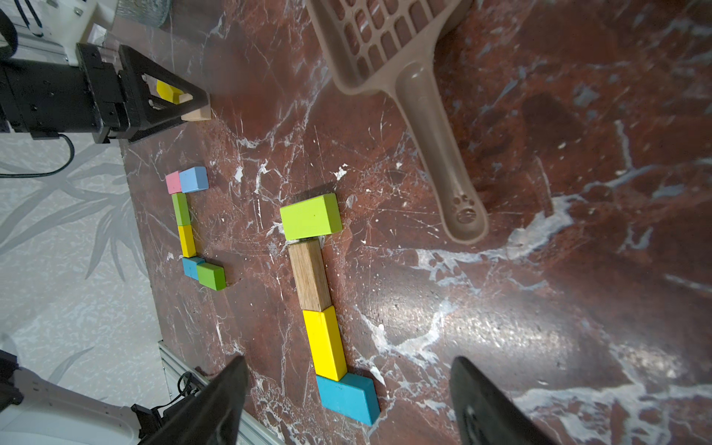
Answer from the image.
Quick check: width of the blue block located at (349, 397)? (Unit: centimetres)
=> approx. 3.6 centimetres
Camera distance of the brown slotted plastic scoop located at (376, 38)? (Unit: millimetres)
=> approx. 164 millimetres
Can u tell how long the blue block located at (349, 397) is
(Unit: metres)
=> approx. 0.061 metres
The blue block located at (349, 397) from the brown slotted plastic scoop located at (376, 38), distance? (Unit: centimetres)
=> approx. 26.1 centimetres
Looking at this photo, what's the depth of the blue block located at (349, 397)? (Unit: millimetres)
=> approx. 218 millimetres
